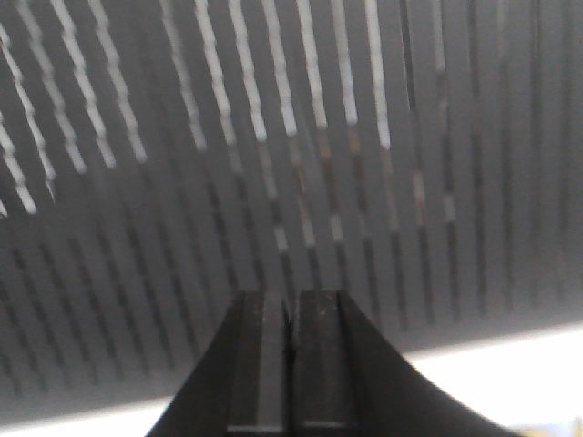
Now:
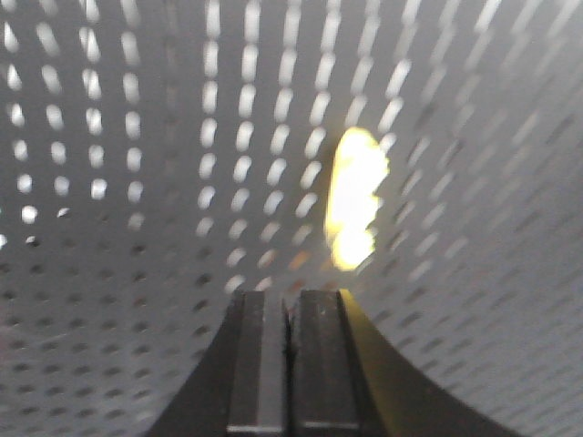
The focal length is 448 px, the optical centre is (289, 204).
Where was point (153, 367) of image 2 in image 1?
[152, 129]
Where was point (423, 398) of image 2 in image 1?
on the gripper
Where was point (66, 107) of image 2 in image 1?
out of view
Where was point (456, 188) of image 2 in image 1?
out of view
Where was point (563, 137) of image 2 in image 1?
out of view
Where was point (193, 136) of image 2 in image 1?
out of view
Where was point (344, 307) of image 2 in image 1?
on the gripper
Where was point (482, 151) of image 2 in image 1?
out of view
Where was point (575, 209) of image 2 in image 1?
out of view
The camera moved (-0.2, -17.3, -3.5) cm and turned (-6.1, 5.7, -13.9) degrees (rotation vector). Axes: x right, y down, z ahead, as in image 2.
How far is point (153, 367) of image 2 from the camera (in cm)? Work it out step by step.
Same point in image 1: (152, 129)
Lens distortion: small
Corrected for the turn = (152, 129) rotated by (6.1, -5.7, 13.9) degrees = (127, 37)
Shift in y = 37 - 367 = -330 px
Pixels from centre = 37 - 204 = -167 px
Depth = (focal length * move down - pixels from centre * move ahead) / shift = (448 * (-17.3) - (-167) * (-3.5)) / (-330) = (-7750.4 - 584.5) / (-330) = -8334.9 / (-330) = 25.3 cm
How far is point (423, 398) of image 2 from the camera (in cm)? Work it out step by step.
Same point in image 1: it moves with the camera, so can't triangulate
Estimated depth ~ 6.9 cm
